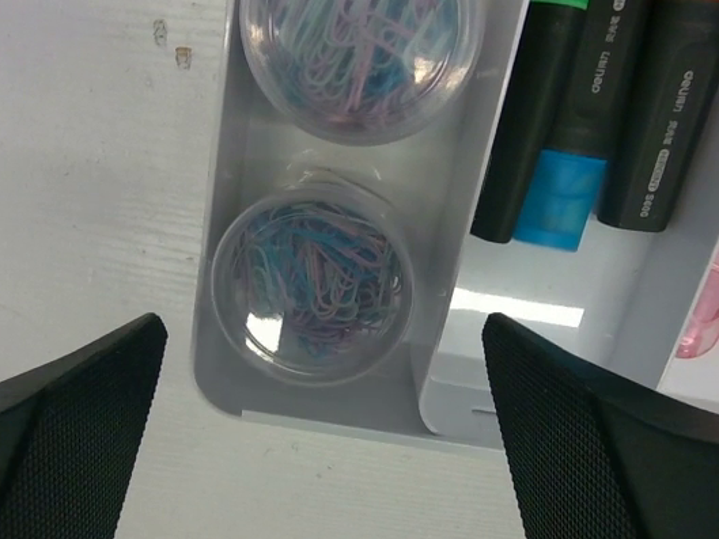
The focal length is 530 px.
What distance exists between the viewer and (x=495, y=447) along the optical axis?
18.4 cm

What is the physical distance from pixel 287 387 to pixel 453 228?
0.081 metres

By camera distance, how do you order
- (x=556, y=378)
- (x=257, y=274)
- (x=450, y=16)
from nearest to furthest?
(x=556, y=378)
(x=450, y=16)
(x=257, y=274)

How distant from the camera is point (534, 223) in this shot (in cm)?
17.9

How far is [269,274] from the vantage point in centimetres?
16.2

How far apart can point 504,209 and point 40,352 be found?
0.633 feet

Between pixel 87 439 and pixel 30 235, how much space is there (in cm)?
12.9

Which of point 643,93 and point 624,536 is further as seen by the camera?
point 643,93

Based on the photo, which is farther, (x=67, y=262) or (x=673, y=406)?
(x=67, y=262)

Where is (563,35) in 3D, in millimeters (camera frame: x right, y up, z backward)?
(60, 69, -155)

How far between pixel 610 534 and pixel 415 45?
114 mm

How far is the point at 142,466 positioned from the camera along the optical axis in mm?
235

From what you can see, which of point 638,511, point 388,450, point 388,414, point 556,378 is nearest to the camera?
point 638,511

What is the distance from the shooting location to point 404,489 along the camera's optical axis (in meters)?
0.239

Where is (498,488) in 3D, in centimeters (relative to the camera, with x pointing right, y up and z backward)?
(6.2, -9.8, -23.9)

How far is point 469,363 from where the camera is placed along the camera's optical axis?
213 millimetres

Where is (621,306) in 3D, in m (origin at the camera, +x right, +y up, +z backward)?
(0.100, -0.014, -0.204)

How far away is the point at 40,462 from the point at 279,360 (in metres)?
0.086

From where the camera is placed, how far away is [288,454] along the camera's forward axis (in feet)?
0.764

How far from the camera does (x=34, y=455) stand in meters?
0.086

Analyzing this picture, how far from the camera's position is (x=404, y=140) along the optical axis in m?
0.185

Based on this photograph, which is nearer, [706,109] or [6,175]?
[706,109]
